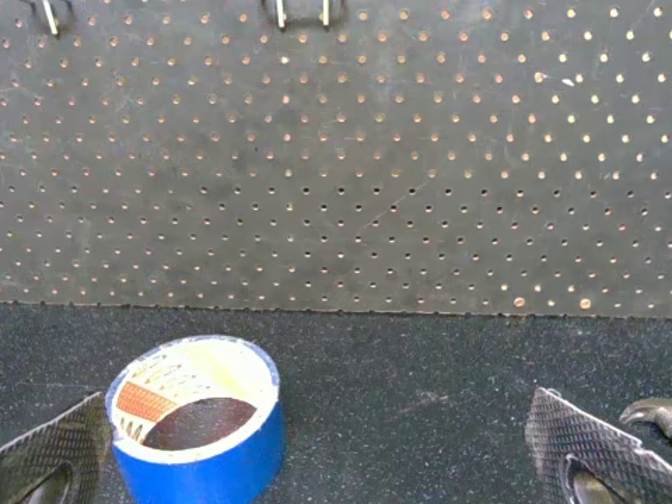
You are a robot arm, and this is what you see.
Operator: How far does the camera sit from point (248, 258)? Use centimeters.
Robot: Around 36.6 centimeters.
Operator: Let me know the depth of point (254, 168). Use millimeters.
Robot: It's about 335 millimeters away.
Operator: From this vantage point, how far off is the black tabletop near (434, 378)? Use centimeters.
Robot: Roughly 31.8 centimeters.
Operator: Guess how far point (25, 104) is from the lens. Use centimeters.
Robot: 32.4 centimeters, roughly.
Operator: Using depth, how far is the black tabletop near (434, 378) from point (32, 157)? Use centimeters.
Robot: Estimated: 34.0 centimeters.
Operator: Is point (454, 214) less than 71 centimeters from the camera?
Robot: yes
